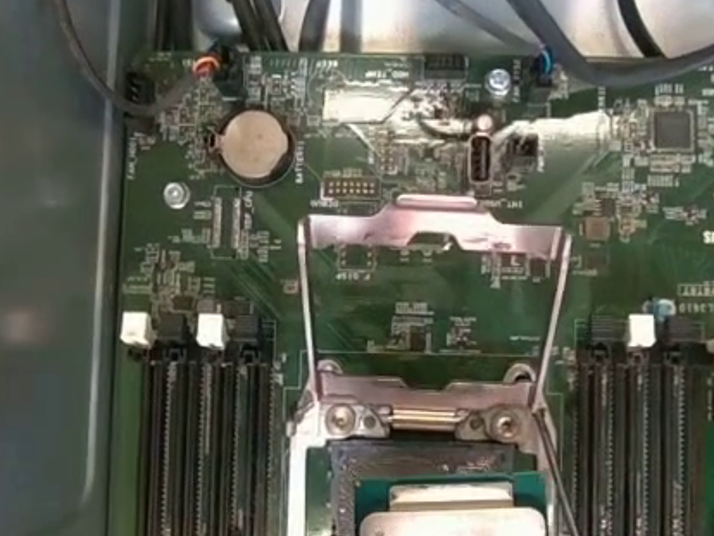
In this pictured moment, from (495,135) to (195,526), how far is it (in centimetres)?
14.2

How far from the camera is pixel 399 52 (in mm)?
221

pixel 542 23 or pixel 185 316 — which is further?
pixel 185 316

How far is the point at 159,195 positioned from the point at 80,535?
3.85 inches

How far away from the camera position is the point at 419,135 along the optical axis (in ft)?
0.67

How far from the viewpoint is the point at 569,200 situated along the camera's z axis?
19.7 cm

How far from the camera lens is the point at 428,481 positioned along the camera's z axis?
160 mm

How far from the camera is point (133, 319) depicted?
0.19 m

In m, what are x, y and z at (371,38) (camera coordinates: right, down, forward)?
(0.005, -0.073, 0.223)

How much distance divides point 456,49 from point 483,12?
1.5 cm

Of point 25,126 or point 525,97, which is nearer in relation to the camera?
point 25,126

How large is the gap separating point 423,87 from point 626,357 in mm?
98

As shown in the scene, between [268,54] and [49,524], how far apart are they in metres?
0.14

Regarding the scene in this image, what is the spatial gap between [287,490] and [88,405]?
6.0 cm

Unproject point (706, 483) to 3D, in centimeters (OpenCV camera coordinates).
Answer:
(9.5, 5.8, 17.5)

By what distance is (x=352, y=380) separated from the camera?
0.643 feet

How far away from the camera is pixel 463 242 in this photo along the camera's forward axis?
0.20 meters

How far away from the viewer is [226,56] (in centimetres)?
19.5

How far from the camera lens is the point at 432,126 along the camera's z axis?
203 millimetres

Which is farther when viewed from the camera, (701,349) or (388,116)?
(388,116)

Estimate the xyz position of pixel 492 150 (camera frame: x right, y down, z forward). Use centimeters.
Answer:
(3.8, -3.3, 19.1)
